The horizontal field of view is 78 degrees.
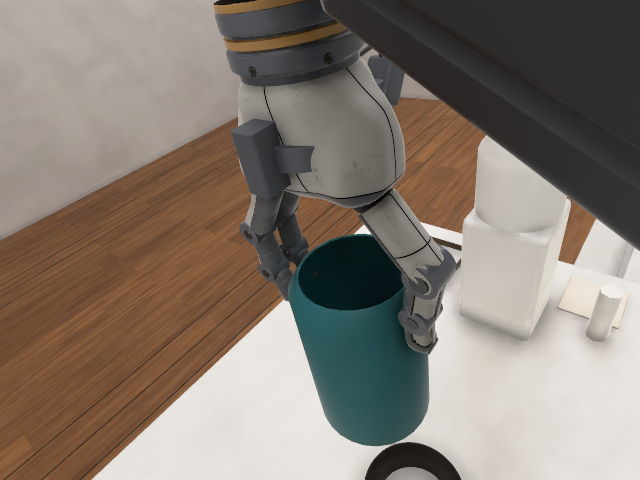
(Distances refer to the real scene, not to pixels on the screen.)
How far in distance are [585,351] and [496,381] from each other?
15.2cm

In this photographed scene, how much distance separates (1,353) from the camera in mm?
2019

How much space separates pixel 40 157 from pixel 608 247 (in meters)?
3.68

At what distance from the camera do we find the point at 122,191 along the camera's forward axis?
3323mm

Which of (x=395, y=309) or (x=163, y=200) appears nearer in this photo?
(x=395, y=309)

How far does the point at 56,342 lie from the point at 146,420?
814mm

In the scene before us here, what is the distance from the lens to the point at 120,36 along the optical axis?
324.2 cm

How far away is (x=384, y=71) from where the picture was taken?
224mm

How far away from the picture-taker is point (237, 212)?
2710 mm

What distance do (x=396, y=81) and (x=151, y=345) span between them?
1.94 metres

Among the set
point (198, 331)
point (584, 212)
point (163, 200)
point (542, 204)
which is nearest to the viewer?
point (542, 204)

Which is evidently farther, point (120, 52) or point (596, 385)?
point (120, 52)

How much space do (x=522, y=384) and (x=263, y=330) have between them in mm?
454

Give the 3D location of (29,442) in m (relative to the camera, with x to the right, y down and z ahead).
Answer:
(-1.159, 0.808, 1.580)

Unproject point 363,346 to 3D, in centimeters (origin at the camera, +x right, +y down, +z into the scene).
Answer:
(2.5, 6.1, 22.9)

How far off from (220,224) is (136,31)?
1.99m

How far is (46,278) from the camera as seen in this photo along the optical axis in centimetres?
248.9

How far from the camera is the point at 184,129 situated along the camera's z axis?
12.785 ft

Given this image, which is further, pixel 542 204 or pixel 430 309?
pixel 542 204

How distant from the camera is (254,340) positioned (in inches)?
29.84

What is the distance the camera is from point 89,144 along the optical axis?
129.63 inches

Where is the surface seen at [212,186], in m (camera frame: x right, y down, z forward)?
(-0.840, -0.418, 3.094)

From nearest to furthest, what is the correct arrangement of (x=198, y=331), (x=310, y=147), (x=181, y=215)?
(x=310, y=147), (x=198, y=331), (x=181, y=215)
